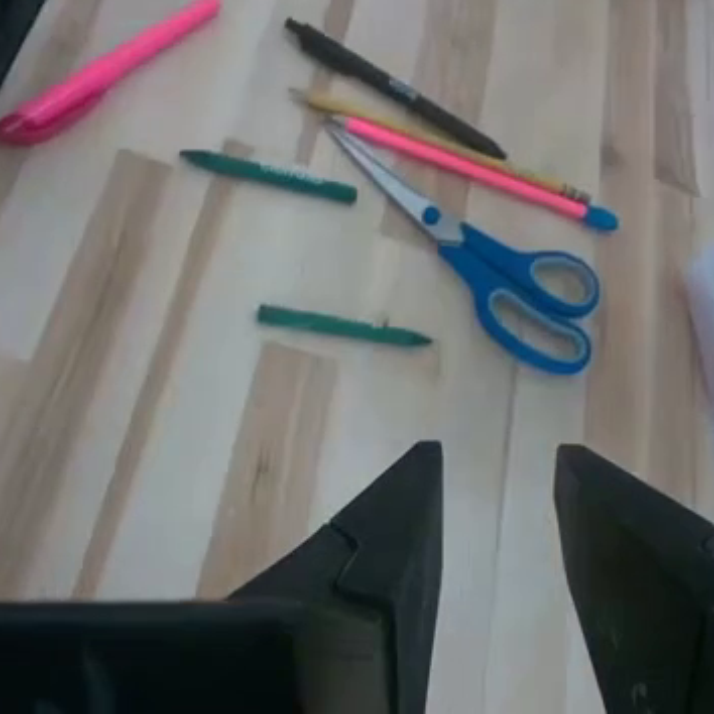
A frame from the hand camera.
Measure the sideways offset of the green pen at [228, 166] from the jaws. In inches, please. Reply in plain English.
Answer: 4.5 in left, more or less.
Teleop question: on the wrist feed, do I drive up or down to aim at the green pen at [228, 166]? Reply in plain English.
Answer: Direction: up.
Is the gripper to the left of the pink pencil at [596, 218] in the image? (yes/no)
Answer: Yes.
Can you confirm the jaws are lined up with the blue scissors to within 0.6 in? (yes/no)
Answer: No.
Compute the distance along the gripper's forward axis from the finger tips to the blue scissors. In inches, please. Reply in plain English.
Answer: I'd say 10.3 in.
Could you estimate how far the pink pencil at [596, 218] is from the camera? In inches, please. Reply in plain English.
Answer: Looks like 16.0 in.
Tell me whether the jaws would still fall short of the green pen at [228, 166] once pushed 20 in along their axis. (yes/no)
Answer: No.
